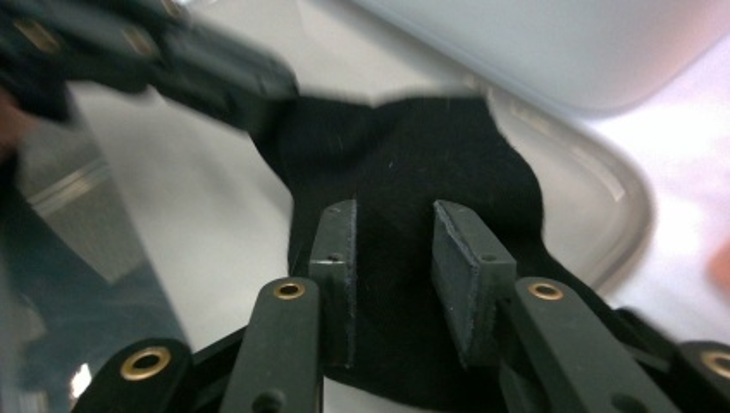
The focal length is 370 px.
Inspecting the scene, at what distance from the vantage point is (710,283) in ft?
0.397

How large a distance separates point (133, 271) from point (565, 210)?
0.176 meters

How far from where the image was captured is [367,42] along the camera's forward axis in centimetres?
21.6

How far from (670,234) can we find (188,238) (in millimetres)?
187

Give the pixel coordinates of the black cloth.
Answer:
(414, 147)

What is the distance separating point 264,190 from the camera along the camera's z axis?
0.170 metres

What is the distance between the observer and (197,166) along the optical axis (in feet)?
0.602

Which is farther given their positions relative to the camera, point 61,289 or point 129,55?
point 61,289

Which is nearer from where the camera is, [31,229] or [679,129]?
[679,129]

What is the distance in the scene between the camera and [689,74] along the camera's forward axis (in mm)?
168

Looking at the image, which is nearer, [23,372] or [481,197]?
[481,197]

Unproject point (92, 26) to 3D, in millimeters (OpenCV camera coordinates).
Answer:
(-76, -51, 104)

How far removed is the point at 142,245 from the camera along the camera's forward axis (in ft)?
0.534

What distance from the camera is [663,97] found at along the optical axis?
0.536ft

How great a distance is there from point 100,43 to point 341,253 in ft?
0.306

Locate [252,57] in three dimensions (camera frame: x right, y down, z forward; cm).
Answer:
(-3.8, -5.1, 12.7)

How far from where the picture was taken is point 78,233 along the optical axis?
0.561ft

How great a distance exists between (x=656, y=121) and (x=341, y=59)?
15.5 centimetres
